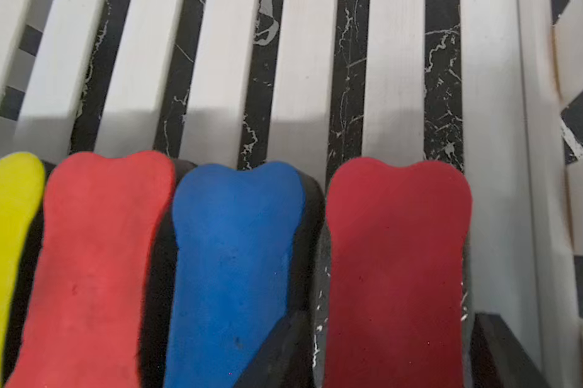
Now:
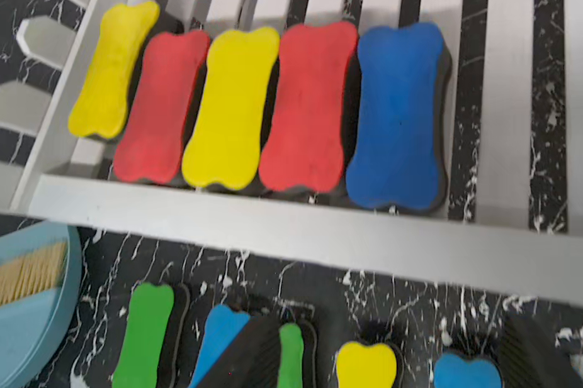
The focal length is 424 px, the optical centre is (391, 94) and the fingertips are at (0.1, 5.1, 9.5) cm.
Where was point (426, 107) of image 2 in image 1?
[276, 310]
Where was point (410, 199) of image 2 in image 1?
out of view
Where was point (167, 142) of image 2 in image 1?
out of view
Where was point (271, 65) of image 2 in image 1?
[28, 226]
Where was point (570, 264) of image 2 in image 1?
out of view
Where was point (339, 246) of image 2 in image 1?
out of view
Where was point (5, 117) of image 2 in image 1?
out of view
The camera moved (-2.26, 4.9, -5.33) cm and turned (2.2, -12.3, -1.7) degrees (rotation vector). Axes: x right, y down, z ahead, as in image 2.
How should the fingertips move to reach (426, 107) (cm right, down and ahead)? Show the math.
In image 1: (276, 310)
Lens distortion: small
Corrected for the turn = (276, 310) rotated by (-2.2, 12.3, 1.7) degrees = (362, 321)
Parallax in y = 321 - 107 = 214 px
Pixels from centre = 321 - 94 = 227 px
Depth = (focal length * move down - pixels from centre * move ahead) / parallax = (424 * 4.9 - 227 * (-5.33)) / 214 = (2077.6 - (-1209.91)) / 214 = 3287.51 / 214 = 15.4 cm
Right of the camera = (x - centre x) * depth / focal length = (426 - 391) * 15.4 / 424 = 1.3 cm
Down from the camera = (y - centre y) * depth / focal length = (107 - 94) * 15.4 / 424 = 0.5 cm
Offset = (right, down, depth) - fingertips = (1.3, 0.5, 15.4) - (0.1, 5.1, 9.5) = (1.2, -4.6, 5.9) cm
Is that point where the fingertips would close? no
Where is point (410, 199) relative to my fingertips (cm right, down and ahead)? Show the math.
In image 1: out of view, so can't triangulate
Estimated depth ~ 15.2 cm
Right of the camera ~ 0.7 cm
Down from the camera ~ 3.5 cm
Offset = (right, down, depth) - fingertips = (0.7, 3.5, 15.2) - (0.1, 5.1, 9.5) = (0.6, -1.6, 5.7) cm
Is that point where the fingertips would close? no
